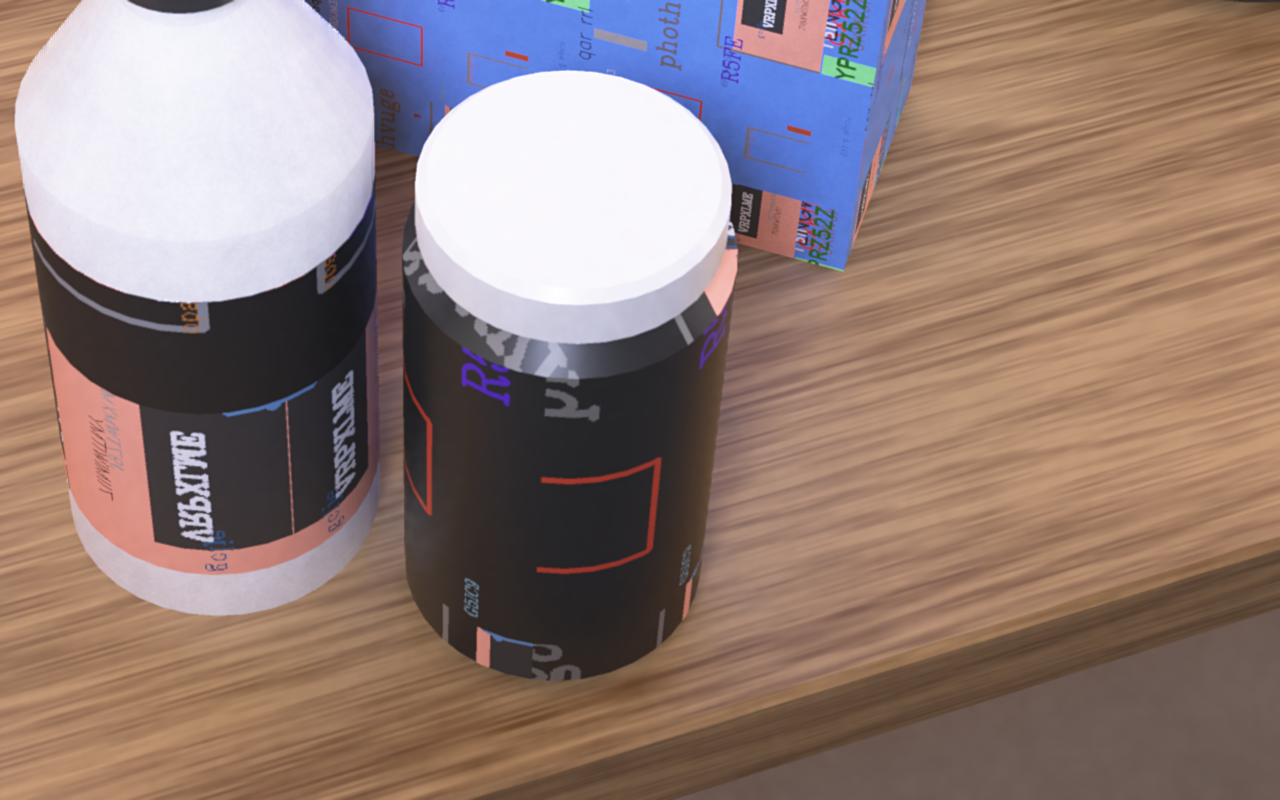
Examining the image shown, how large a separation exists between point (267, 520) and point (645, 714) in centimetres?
8.9

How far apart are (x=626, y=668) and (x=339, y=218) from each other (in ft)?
0.421

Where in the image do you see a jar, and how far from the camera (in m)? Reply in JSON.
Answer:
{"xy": [563, 370], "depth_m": 0.572}

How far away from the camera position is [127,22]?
55.8cm

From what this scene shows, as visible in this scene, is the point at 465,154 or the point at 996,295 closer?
the point at 465,154

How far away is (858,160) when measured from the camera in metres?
0.702

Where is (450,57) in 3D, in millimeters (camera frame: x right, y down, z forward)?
(-44, -79, 718)

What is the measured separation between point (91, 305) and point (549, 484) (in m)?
0.093

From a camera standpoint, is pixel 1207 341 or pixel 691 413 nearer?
pixel 691 413

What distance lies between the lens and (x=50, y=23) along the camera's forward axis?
0.770m

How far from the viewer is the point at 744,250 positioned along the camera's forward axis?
2.413 ft

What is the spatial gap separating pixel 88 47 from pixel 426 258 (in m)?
0.072

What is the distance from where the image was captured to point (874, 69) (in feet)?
2.230

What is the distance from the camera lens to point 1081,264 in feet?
2.423

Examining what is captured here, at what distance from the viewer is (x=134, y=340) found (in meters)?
0.594

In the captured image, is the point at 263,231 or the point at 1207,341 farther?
the point at 1207,341

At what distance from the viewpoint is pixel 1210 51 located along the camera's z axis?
2.578 feet

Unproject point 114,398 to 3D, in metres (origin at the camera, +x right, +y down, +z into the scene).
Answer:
(-0.103, 0.000, 0.611)
